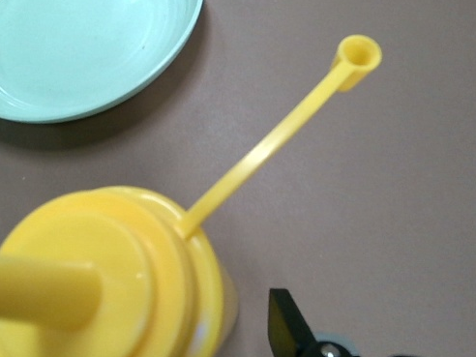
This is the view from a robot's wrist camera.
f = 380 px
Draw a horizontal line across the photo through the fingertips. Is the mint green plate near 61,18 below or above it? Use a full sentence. In the photo, the mint green plate near 61,18 is above the fingertips.
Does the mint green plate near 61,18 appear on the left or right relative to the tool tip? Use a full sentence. The side of the gripper that the mint green plate near 61,18 is on is the left.
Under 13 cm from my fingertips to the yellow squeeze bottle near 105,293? yes
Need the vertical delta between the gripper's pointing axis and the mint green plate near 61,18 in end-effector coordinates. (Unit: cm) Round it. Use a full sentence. Looking through the wrist camera, the vertical separation between the gripper's forward line and the mint green plate near 61,18 is 15 cm up.
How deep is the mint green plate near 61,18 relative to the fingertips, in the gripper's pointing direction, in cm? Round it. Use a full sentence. In the pointing direction, the distance still to close between the jaws and the mint green plate near 61,18 is 14 cm.
